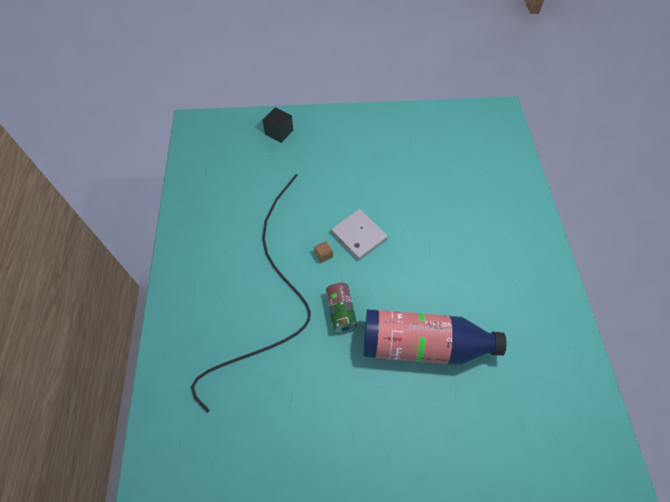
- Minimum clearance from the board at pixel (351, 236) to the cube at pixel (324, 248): 0.02m
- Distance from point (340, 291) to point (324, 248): 0.08m
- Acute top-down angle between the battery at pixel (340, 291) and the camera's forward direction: 11 degrees
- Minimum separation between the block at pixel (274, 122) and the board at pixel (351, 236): 0.20m
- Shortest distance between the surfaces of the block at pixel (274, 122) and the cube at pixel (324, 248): 0.22m
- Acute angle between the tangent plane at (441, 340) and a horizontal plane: 23 degrees
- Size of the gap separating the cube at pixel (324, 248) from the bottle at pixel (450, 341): 0.11m
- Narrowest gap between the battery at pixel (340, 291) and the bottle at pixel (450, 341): 0.01m
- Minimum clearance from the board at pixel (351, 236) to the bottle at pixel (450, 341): 0.09m
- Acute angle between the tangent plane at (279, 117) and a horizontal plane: 0 degrees
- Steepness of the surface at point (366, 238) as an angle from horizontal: 0 degrees
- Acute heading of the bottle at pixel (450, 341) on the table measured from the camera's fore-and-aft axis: 85 degrees
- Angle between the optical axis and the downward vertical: 29 degrees
